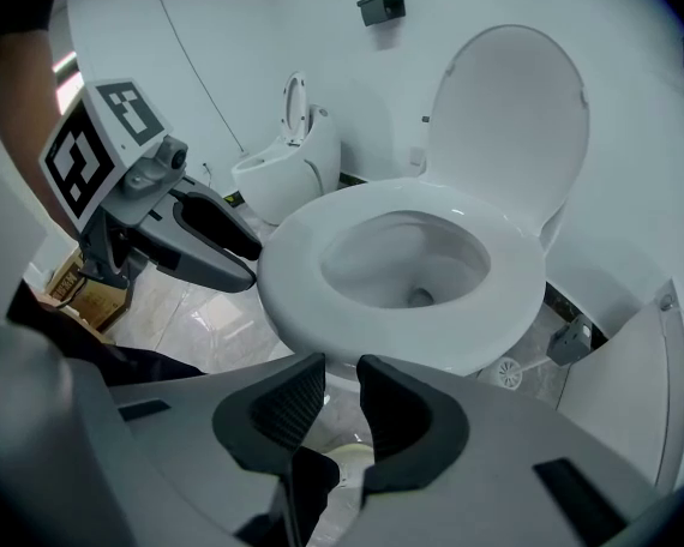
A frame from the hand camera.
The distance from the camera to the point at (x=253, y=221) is 119 centimeters.
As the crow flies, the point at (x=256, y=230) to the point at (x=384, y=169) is 89 centimeters.
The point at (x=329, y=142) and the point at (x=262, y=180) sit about 42 centimeters from each other.
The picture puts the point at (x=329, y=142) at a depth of 86 centimeters.
